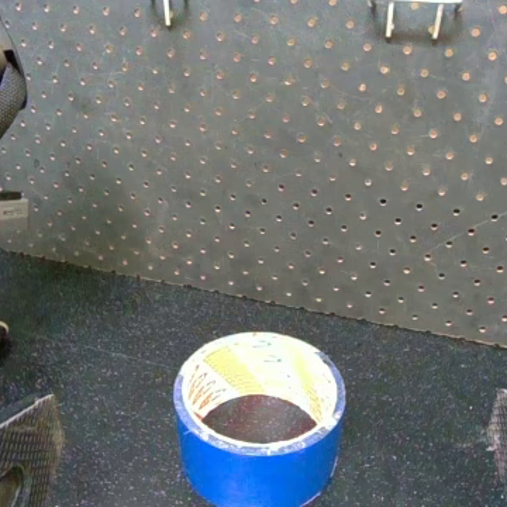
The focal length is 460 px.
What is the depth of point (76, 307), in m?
0.386
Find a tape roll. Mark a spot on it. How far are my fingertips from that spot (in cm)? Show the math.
Where the fingertips would meet: at (277, 399), depth ≈ 9.9 cm
Tape roll: at (255, 366), depth ≈ 29.8 cm
Forward = object depth - fingertip depth = 29.8 - 9.9 = 19.9 cm
Right of the fingertips ≈ -1.4 cm
Down from the fingertips ≈ 4.0 cm
Straight-line distance = sqrt(forward^2 + right^2 + down^2) = sqrt(19.9^2 + (-1.4)^2 + 4.0^2) = 20.3 cm
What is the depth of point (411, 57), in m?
0.292
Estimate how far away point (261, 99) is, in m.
0.332
